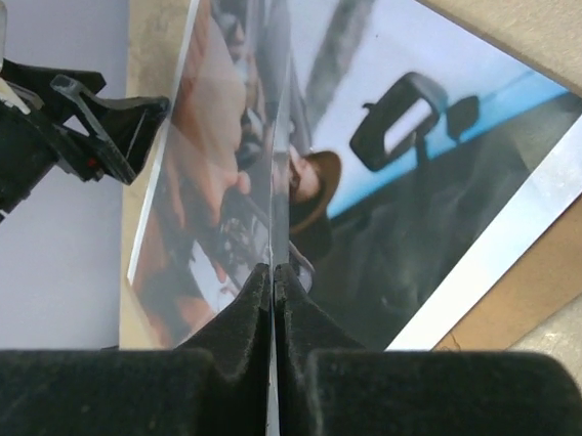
Prompt: I'd like to know which is nearer the camera: the spot at pixel [568, 14] or the spot at pixel [318, 329].
[a] the spot at pixel [568, 14]
[b] the spot at pixel [318, 329]
Response: [b]

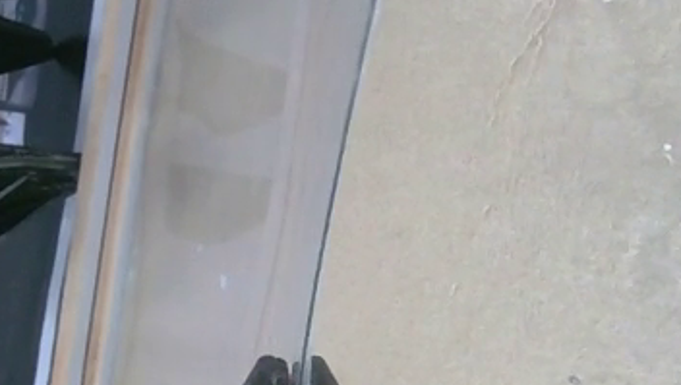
Prompt: I'd like to know which is nearer the camera: the spot at pixel [186, 165] or the spot at pixel [532, 89].
[a] the spot at pixel [532, 89]
[b] the spot at pixel [186, 165]
Response: [a]

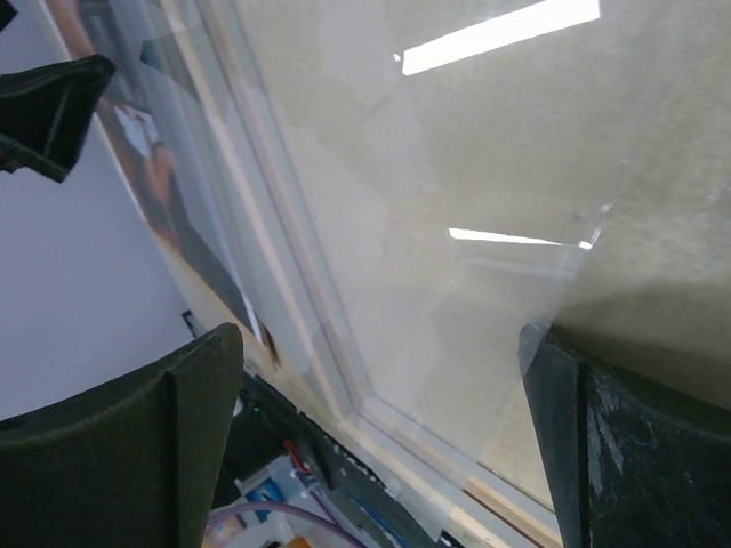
Prompt: I'd like to know which is nearer the camera: the spot at pixel [553, 328] or the spot at pixel [559, 505].
[a] the spot at pixel [559, 505]
[b] the spot at pixel [553, 328]
Response: [a]

